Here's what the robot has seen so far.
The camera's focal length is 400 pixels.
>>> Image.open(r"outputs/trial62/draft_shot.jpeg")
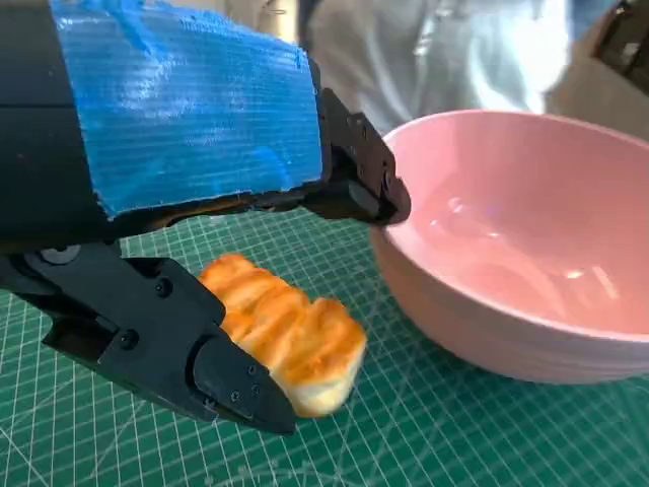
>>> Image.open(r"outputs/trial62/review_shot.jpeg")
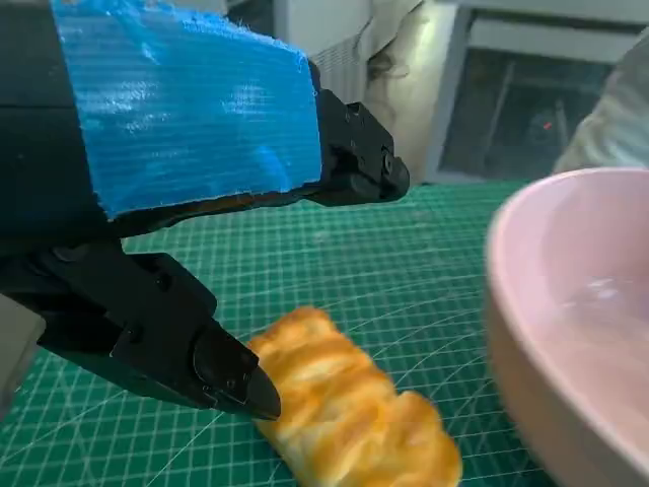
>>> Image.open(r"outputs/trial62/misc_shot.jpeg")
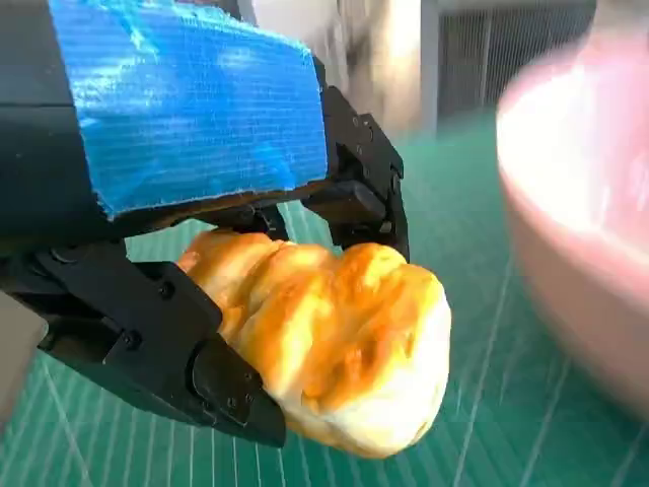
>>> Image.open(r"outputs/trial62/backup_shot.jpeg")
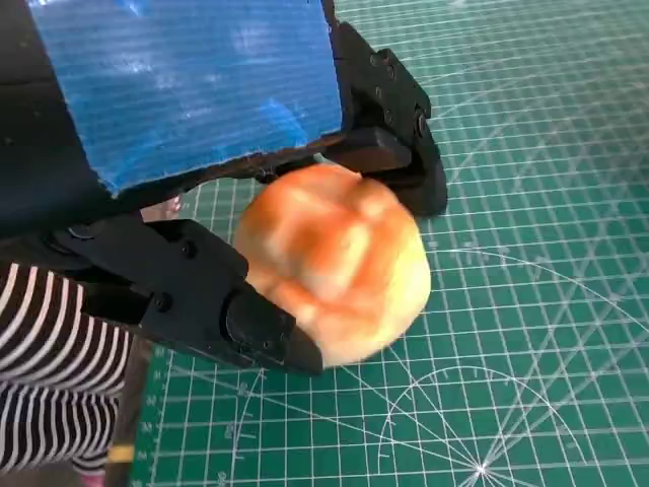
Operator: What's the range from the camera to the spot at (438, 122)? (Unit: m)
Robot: Looks like 0.215 m.
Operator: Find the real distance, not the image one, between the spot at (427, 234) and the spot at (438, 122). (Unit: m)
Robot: Estimated: 0.073 m.
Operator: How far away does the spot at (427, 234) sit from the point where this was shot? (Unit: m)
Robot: Depth: 0.180 m.
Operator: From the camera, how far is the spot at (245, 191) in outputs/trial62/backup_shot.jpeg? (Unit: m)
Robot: The camera is 0.207 m from the spot at (245, 191) in outputs/trial62/backup_shot.jpeg.
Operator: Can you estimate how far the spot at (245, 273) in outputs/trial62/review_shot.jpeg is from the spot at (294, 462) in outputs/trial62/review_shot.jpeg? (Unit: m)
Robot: Roughly 0.141 m in a straight line.
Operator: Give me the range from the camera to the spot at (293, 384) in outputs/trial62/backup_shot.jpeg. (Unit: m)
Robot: Depth: 0.153 m.
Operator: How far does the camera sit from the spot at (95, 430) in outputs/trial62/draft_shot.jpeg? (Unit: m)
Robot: About 0.201 m from the camera.
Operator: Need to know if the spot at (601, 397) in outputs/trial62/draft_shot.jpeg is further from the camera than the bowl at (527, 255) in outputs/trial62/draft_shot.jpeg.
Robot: No
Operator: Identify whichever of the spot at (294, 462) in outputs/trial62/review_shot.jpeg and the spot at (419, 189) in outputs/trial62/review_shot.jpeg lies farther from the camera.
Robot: The spot at (419, 189) in outputs/trial62/review_shot.jpeg is the more distant one.
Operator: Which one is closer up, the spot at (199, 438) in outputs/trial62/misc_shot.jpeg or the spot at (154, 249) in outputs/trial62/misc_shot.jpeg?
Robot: The spot at (199, 438) in outputs/trial62/misc_shot.jpeg is the nearer one.
